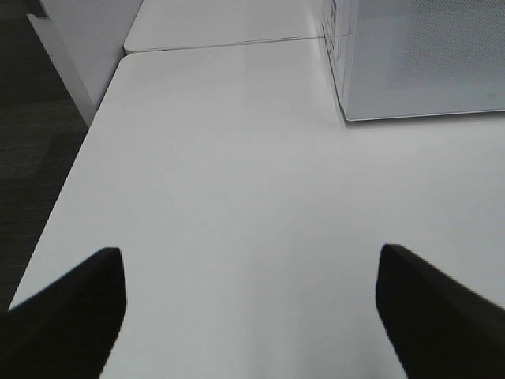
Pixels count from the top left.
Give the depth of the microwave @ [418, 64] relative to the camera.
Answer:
Roughly 429 millimetres from the viewpoint.
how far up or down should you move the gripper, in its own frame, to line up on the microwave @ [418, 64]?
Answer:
Approximately 30 millimetres up.
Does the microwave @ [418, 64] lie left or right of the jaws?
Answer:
For the microwave @ [418, 64], it's right.
